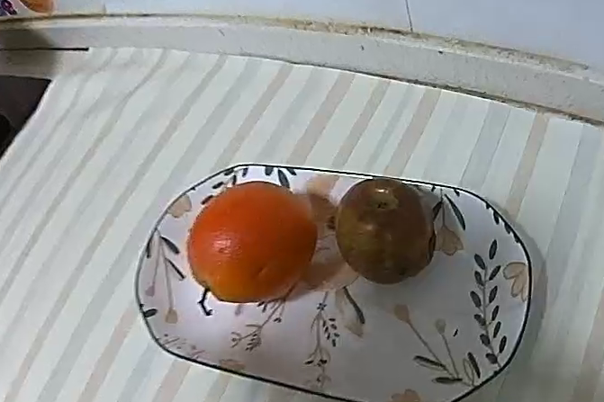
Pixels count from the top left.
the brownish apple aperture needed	61 mm
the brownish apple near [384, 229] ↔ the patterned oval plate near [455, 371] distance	96 mm
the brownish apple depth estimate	328 mm
